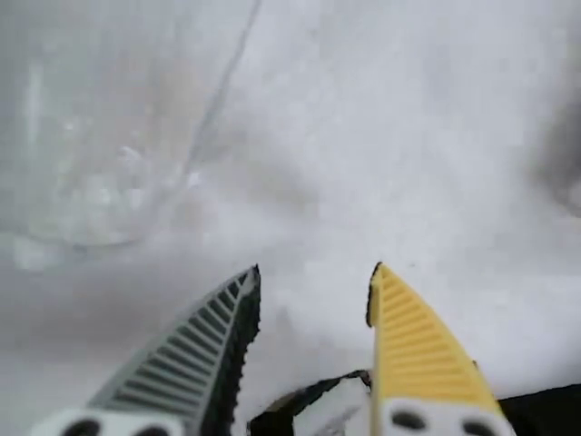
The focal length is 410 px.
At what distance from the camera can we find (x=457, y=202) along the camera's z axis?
145 mm

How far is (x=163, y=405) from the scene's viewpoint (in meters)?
0.080

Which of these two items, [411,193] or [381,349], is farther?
[411,193]

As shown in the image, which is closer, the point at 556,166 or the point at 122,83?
the point at 122,83

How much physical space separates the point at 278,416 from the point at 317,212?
0.128 metres

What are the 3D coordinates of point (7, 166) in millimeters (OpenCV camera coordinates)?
(-79, -15, 115)

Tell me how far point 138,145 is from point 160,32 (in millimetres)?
32

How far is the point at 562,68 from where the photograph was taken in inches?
4.68

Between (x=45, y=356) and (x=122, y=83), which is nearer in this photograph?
(x=122, y=83)

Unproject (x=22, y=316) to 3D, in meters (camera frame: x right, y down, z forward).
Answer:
(-0.099, 0.036, 0.152)

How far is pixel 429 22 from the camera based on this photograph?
10.5cm

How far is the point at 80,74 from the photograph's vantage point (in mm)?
102

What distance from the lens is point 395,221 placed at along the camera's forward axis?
146 millimetres

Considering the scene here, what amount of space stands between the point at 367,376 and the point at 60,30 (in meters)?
0.192

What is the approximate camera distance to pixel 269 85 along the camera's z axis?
11.0 centimetres

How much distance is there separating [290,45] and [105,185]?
0.220ft

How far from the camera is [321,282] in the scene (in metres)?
0.161
